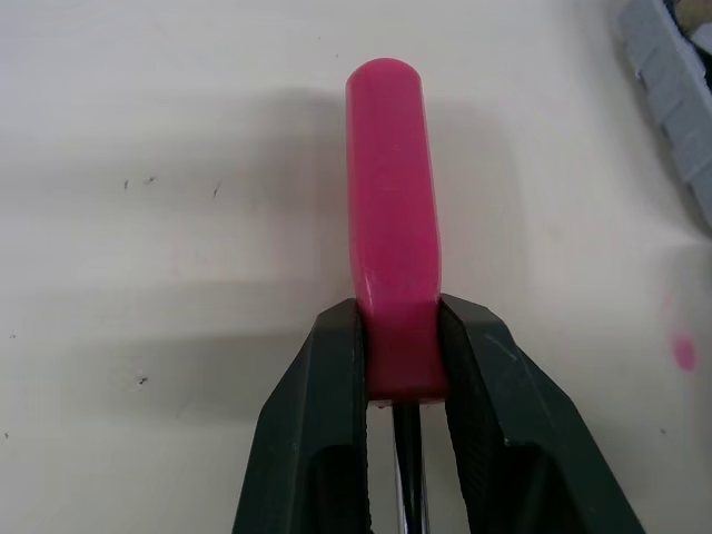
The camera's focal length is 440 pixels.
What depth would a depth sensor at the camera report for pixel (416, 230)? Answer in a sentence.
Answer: It's roughly 9.4 centimeters from the lens.
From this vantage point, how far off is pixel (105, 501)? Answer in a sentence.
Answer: The camera is 8.7 centimeters from pixel (105, 501).
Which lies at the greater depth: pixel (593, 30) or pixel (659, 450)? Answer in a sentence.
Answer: The farther one is pixel (593, 30).
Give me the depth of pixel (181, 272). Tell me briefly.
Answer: 10.9 centimeters.
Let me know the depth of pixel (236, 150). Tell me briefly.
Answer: Maybe 12.4 centimeters.
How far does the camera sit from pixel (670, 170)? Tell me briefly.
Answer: Roughly 13.9 centimeters.
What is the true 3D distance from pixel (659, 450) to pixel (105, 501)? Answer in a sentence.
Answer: That's roughly 12.4 centimeters.
